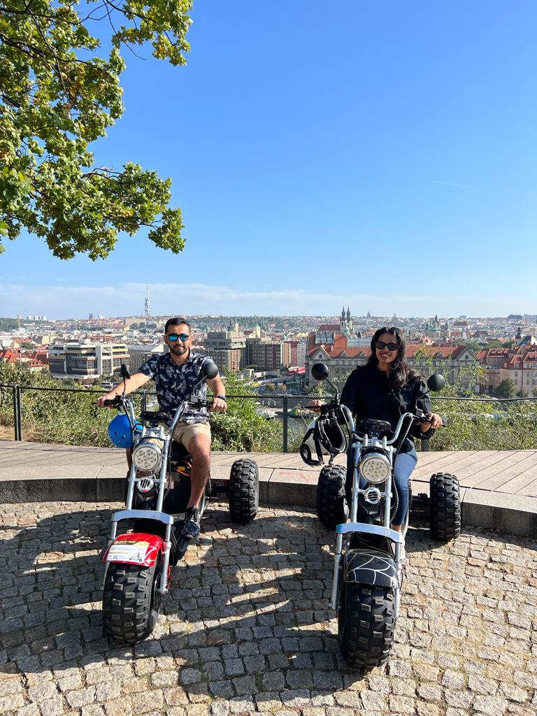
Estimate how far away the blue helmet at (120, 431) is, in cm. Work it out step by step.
Edges: (120, 414), (120, 448)
Physical size ≈ 24.1 cm
Apparent size = 448 - 414 = 34 px
Focal length ≈ 490 px
Distance = focal length · physical size / apparent size = 490 · 24.1 / 34 = 347.3 cm
